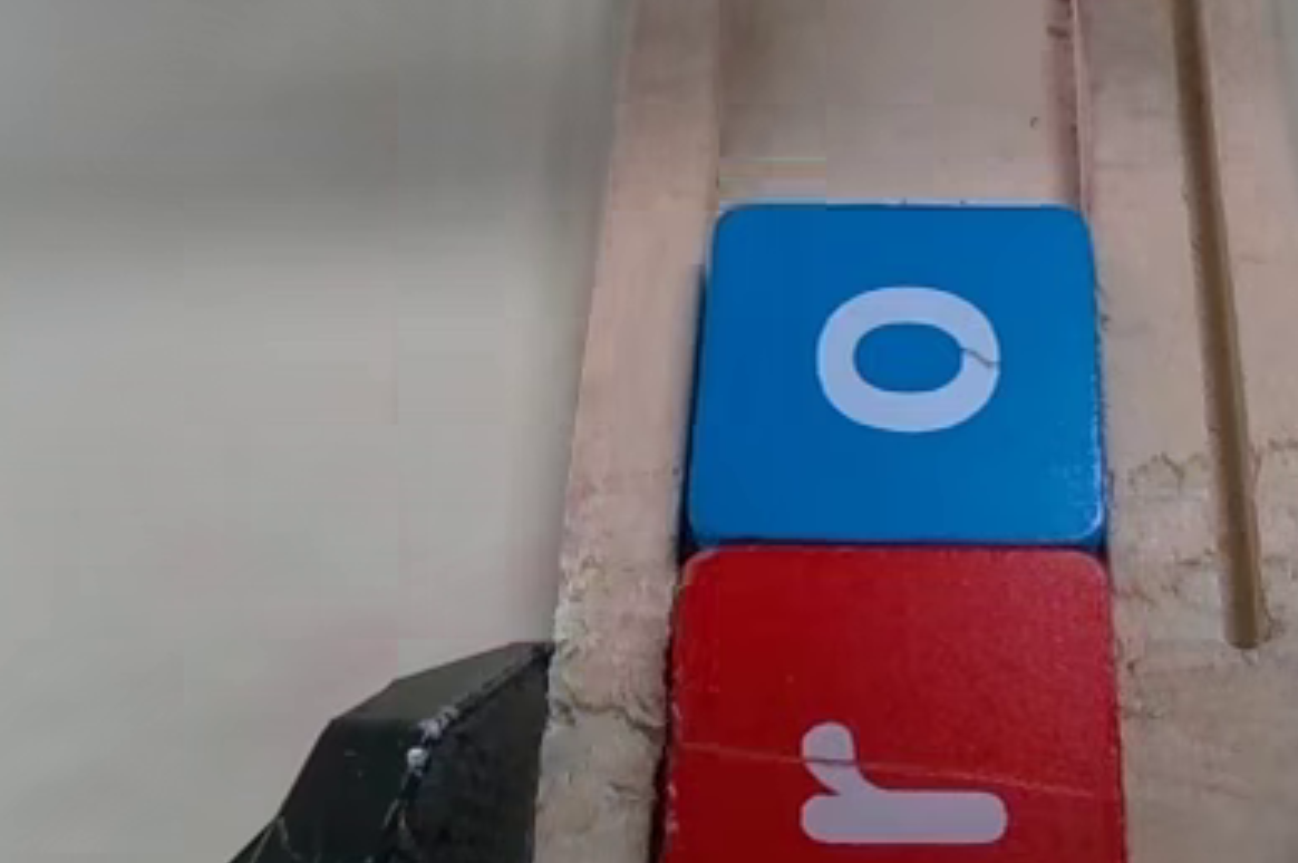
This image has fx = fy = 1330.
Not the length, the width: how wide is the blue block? Around 3.1 cm.
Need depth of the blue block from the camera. Around 10.6 cm.
